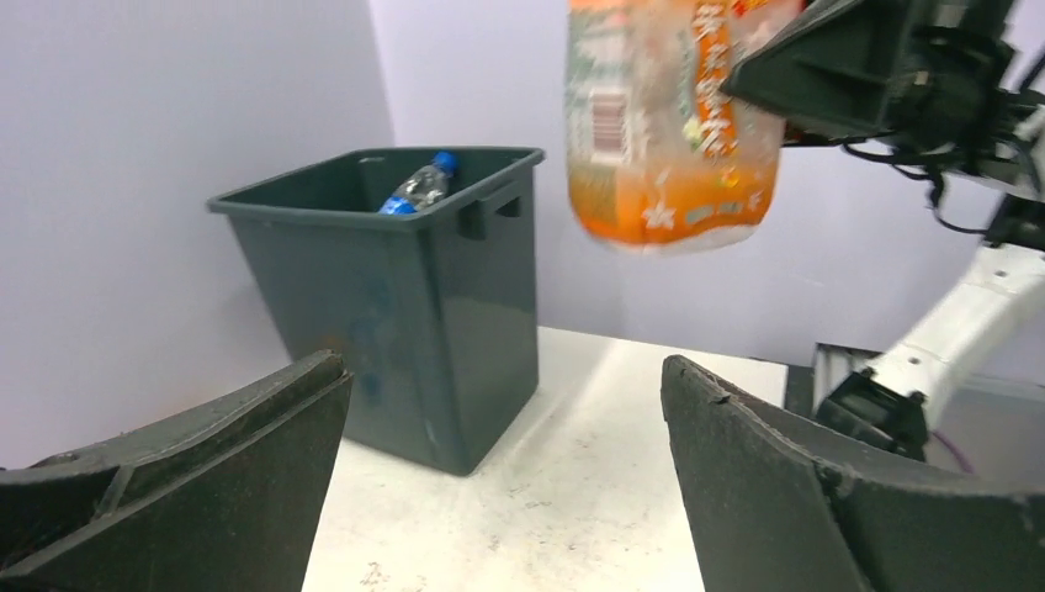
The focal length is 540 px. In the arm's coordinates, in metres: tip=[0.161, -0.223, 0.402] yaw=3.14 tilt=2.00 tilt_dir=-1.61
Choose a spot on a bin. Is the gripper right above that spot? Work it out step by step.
Bin: at (404, 290)
Where the gripper would land: below the picture
Error right in the picture ≈ -0.121 m
Error up in the picture ≈ 0.336 m
Picture right, in the arm's axes = (cos(yaw), sin(yaw)) = (cos(3.14), sin(3.14)) = (-1.000, 0.002)
Picture up, in the arm's axes = (-sin(yaw), cos(yaw)) = (-0.002, -1.000)
Move = error right × picture right + error up × picture up = -0.121 × (-1.000, 0.002) + 0.336 × (-0.002, -1.000) = (0.120, -0.336) m
New position = tip + move = (0.161, -0.223) + (0.120, -0.336) = (0.281, -0.559) m
Length of the move = √(0.120² + (-0.336)²) = 0.357 m
Lined up (within 0.02 m)? 0.357 ≥ 0.02, so no
